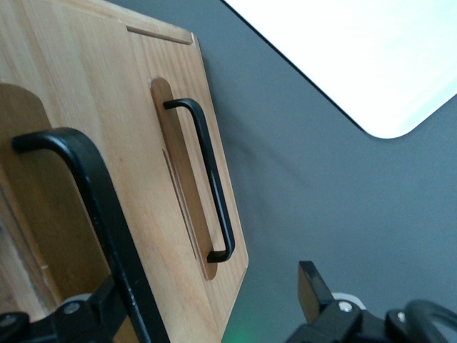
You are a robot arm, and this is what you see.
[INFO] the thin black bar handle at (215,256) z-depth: 0.284m
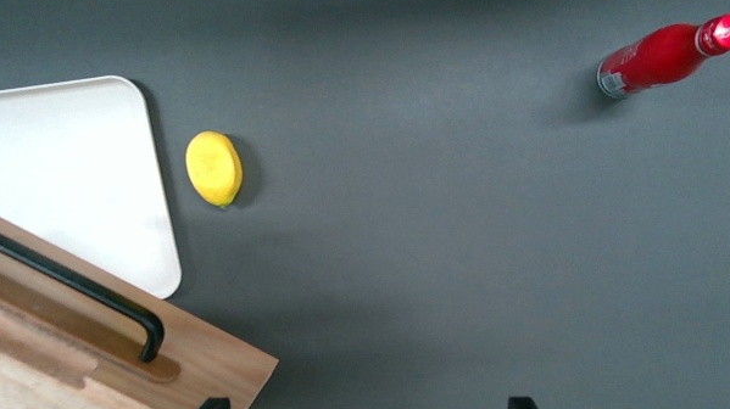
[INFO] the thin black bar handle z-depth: 0.302m
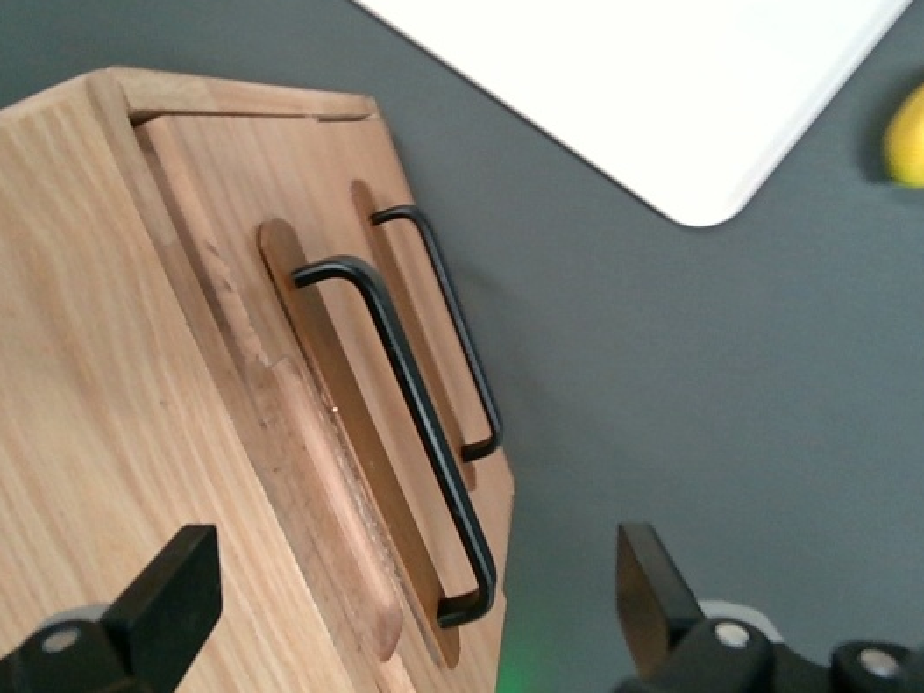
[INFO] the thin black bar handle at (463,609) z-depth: 0.291m
